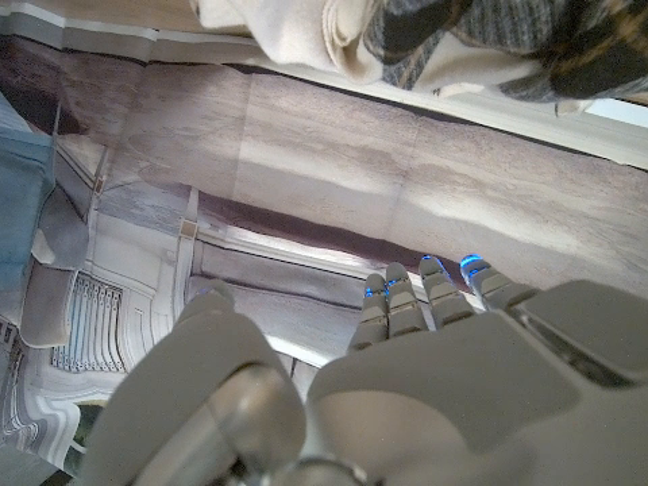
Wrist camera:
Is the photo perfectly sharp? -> No, it looks somewhat soft and grainy.
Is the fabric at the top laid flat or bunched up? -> The fabric is bunched up in loose folds.
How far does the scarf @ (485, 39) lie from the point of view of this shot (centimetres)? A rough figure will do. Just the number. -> 15
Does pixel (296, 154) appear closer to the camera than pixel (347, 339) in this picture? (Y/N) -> Y.
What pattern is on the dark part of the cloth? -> Plaid
